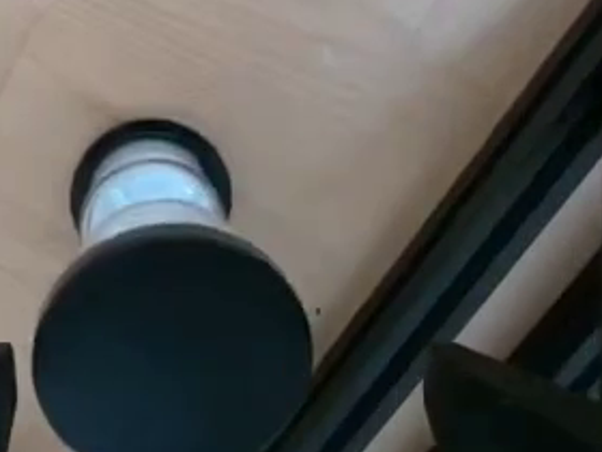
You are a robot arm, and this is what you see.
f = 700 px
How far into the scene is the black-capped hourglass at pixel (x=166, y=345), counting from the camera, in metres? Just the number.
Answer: 0.129
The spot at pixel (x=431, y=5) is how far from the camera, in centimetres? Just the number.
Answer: 21.6
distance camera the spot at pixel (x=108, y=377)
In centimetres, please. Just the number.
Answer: 12.7
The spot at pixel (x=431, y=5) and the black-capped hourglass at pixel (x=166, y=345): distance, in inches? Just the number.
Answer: 5.4
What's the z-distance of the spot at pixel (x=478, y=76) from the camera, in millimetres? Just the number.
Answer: 228
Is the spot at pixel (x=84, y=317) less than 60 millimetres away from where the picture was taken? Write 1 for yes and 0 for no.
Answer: 0
